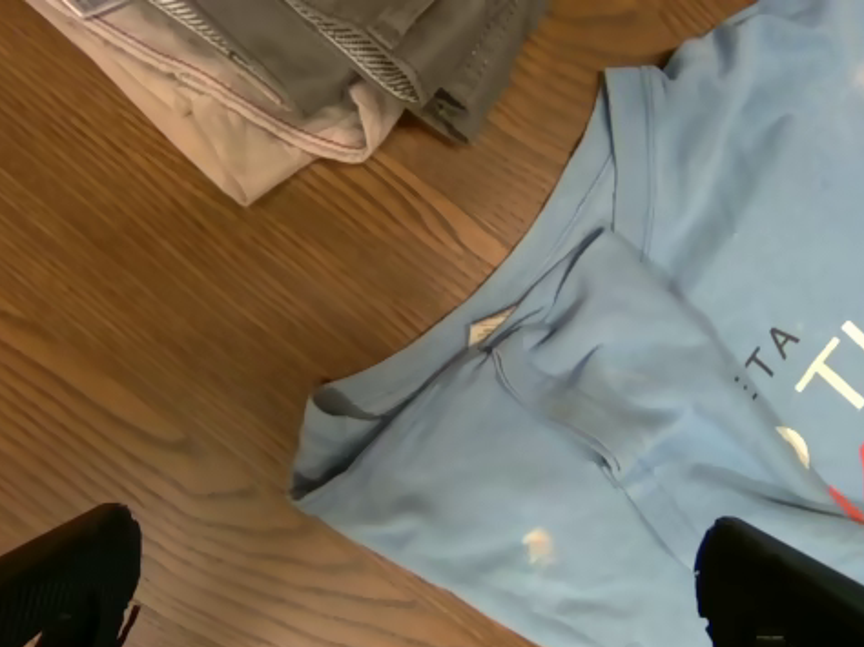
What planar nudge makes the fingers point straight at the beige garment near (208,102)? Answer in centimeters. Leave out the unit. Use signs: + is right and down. -8.9, -4.9
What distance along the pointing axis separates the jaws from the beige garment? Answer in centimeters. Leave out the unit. 19.1
